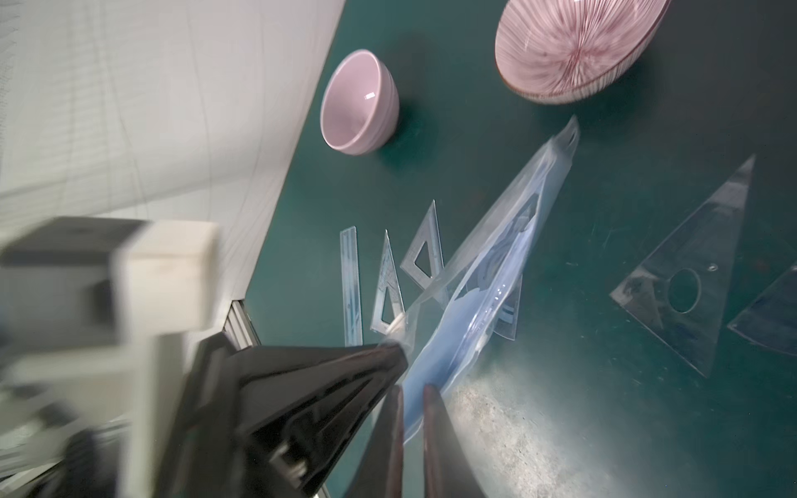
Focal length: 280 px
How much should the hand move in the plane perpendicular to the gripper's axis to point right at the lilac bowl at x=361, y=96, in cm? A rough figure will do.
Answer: left 7 cm, up 8 cm
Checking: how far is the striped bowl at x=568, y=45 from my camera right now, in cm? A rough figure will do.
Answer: 24 cm
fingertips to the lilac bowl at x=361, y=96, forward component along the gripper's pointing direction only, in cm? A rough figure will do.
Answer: 36 cm
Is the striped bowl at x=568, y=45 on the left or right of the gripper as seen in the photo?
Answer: right
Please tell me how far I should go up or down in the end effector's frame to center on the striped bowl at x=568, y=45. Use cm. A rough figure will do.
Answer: up 12 cm
